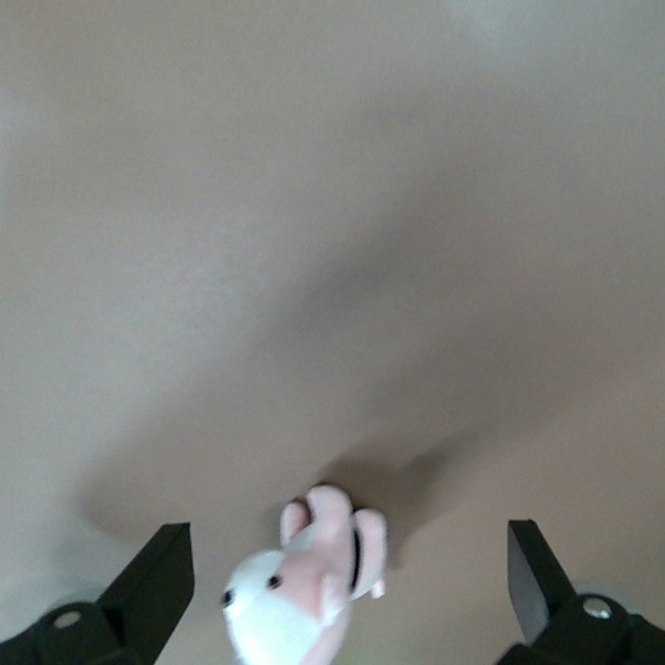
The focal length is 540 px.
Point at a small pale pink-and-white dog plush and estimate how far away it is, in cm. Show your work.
Location: (288, 596)
Endpoints: (263, 552), (349, 617)
Apparent size = sqrt((349 - 263)**2 + (617 - 552)**2) = 108 px
Actual size ~ 9.6 cm
Depth = focal length * actual size / apparent size = 540 * 9.6 / 108 = 48.0 cm
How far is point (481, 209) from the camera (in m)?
0.407
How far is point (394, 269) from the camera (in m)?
0.441
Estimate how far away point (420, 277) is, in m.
0.441
